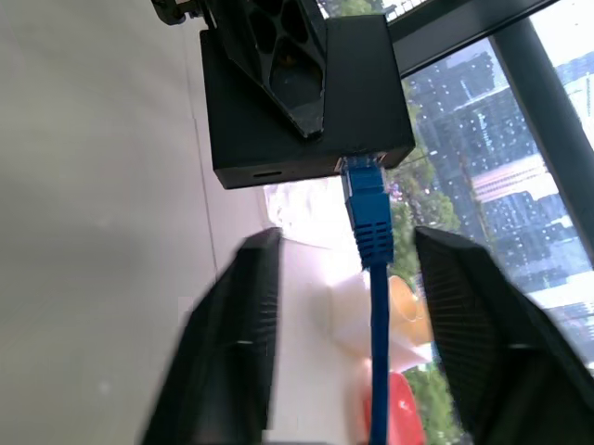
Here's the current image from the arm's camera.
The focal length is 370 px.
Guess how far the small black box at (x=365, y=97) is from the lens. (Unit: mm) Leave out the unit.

114

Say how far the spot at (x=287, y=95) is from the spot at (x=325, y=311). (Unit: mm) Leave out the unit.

406

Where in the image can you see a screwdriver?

can't see any screwdriver

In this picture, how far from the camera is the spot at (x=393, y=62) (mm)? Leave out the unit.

125

